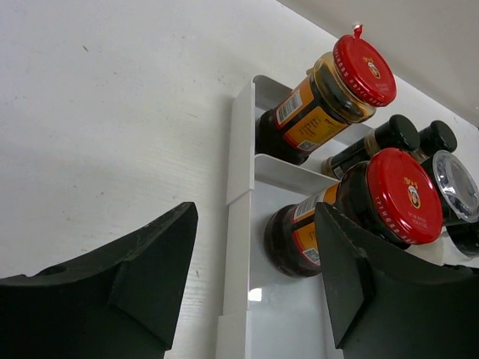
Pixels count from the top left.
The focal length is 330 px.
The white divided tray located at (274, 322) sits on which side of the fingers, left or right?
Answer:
right
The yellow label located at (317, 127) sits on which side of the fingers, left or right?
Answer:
right
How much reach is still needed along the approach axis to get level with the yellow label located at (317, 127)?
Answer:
about 132 millimetres
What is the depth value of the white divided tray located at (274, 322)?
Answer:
about 272 millimetres
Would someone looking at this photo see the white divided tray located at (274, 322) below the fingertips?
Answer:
yes
